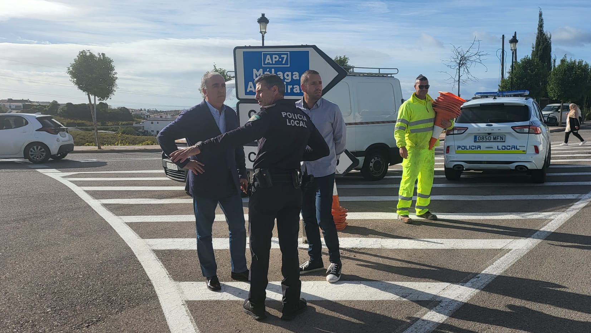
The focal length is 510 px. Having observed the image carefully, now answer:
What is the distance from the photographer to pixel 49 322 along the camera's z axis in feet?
13.1

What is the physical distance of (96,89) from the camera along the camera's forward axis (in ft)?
99.5

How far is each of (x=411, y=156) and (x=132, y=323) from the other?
4.28m

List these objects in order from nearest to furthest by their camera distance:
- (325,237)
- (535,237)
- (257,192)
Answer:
(257,192)
(325,237)
(535,237)

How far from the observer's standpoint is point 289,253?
4.03 m

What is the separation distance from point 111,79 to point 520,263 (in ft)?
97.8

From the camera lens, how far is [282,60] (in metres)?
6.25

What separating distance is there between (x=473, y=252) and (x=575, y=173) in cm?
728

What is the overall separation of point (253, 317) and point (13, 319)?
1909 mm

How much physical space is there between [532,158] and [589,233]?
3.40 metres

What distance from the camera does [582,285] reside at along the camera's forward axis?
174 inches

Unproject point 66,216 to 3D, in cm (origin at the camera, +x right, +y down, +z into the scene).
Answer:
(-356, 78, 802)

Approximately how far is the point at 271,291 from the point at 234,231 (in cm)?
67

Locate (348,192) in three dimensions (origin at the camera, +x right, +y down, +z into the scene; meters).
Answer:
(1.04, 0.50, 9.77)

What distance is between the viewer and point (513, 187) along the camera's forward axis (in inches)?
380

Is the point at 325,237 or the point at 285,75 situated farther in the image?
the point at 285,75

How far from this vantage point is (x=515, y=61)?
37445mm

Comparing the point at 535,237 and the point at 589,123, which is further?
the point at 589,123

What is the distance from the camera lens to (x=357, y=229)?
6.78 meters

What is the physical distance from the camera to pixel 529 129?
365 inches

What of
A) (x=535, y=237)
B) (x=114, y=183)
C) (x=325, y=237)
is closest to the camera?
(x=325, y=237)

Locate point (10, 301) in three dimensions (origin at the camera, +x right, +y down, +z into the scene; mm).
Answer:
(-2469, 1169, 4491)

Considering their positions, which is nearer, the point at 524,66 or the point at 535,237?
the point at 535,237
